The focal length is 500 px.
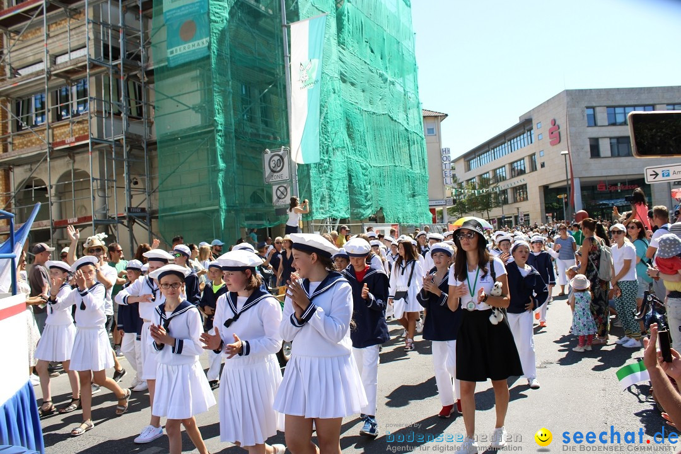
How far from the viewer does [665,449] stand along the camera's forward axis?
13.8ft

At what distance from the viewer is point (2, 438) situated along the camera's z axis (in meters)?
3.45

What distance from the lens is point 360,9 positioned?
22.4 metres

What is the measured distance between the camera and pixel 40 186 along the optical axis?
18.8 meters

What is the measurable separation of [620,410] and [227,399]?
3.99 metres

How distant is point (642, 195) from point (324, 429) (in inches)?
375

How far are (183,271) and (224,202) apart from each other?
11.6 metres

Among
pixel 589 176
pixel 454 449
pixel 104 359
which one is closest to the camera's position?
pixel 454 449

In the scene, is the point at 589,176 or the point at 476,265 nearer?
the point at 476,265

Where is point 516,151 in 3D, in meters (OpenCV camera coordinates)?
(23.34, -10.01, 66.31)

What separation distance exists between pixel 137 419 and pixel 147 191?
13.1 m

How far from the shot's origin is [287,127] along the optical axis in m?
18.1

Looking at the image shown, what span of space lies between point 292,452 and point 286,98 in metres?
14.2

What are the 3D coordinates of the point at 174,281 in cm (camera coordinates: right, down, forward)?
(-144, 47, 434)

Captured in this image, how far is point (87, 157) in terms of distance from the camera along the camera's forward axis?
17.9 m

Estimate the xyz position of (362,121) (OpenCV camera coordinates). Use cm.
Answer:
(94, -457, 2161)

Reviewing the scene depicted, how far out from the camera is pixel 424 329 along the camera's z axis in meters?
5.55

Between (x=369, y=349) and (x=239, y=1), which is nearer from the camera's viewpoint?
(x=369, y=349)

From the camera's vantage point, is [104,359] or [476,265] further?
[104,359]

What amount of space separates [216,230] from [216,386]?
9.52 m

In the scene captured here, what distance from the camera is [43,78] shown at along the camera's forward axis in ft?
60.1

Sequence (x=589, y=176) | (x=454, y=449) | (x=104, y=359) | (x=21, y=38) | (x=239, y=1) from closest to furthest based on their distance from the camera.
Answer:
(x=454, y=449)
(x=104, y=359)
(x=239, y=1)
(x=21, y=38)
(x=589, y=176)

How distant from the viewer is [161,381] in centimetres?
420
